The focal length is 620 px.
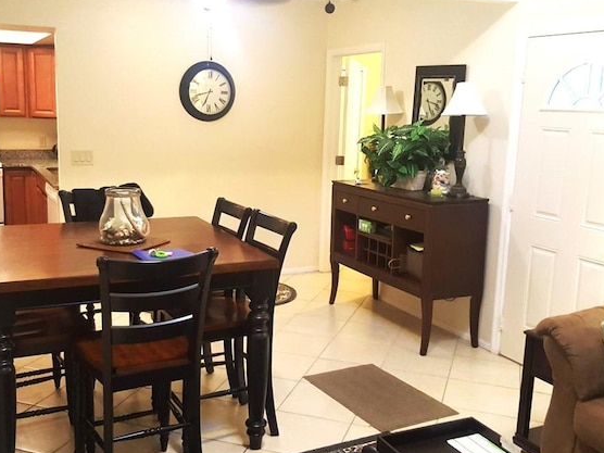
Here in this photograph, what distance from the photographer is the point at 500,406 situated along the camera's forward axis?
331 centimetres

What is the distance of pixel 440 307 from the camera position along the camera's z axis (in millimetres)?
4511

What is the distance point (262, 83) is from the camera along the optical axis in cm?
537

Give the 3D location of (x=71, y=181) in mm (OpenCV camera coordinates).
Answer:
(-1753, -338, 4696)

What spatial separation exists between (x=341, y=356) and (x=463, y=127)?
1.67 m

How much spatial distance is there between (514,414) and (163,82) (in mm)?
3480

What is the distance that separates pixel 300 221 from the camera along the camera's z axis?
19.0 ft

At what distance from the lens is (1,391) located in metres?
2.25

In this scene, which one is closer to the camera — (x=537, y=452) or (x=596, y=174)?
(x=537, y=452)

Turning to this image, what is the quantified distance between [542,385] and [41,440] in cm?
266

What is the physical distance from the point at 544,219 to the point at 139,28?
3.23 m

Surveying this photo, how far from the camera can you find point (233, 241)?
296 cm

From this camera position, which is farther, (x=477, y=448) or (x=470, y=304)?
(x=470, y=304)

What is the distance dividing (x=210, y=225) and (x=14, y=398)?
4.50 ft

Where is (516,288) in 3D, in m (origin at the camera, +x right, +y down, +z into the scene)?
(1.31, 0.38, 3.87)

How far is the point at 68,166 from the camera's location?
4676mm

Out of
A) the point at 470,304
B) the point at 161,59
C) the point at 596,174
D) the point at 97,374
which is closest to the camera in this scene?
the point at 97,374

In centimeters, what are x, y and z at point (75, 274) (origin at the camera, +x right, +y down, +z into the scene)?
(-84, 18, 229)

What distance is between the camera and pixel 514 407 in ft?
10.8

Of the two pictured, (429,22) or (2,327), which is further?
(429,22)

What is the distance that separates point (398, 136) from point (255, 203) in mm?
1733

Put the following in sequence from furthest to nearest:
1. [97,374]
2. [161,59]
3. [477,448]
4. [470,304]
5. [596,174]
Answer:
1. [161,59]
2. [470,304]
3. [596,174]
4. [97,374]
5. [477,448]

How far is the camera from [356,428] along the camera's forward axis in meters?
3.04
